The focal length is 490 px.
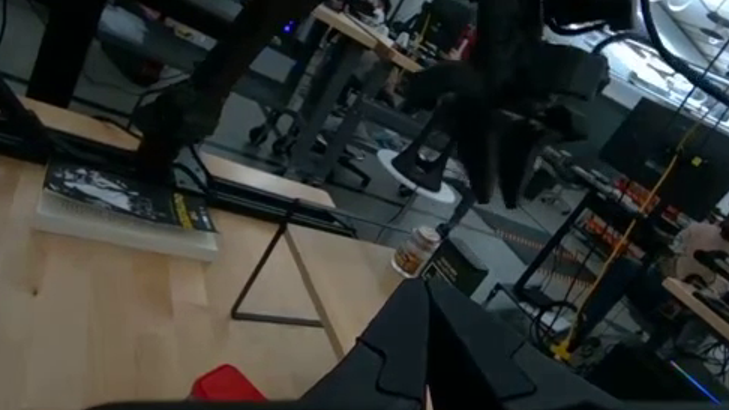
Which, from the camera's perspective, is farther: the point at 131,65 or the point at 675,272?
the point at 131,65

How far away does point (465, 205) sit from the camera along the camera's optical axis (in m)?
3.531

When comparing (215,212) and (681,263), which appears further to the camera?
(681,263)

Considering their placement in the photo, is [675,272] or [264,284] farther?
[675,272]

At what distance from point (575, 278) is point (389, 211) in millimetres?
1402

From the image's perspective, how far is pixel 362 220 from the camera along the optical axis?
3027 millimetres

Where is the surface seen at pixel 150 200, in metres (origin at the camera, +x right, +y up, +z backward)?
(-0.299, 0.006, -0.691)

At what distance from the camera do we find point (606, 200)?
278.1 cm

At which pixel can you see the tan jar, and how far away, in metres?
(416,253), 0.592 metres

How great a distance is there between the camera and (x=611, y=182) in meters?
2.923

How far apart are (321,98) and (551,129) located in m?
2.522

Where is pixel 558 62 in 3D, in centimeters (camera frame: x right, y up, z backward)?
(15.7, 11.5, -39.1)

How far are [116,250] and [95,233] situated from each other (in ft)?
0.102

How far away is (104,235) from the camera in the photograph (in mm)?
604

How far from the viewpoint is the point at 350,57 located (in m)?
2.826

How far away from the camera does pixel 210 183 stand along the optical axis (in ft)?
2.737

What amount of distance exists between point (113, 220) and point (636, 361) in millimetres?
2027

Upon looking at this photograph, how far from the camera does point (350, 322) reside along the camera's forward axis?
46.4cm
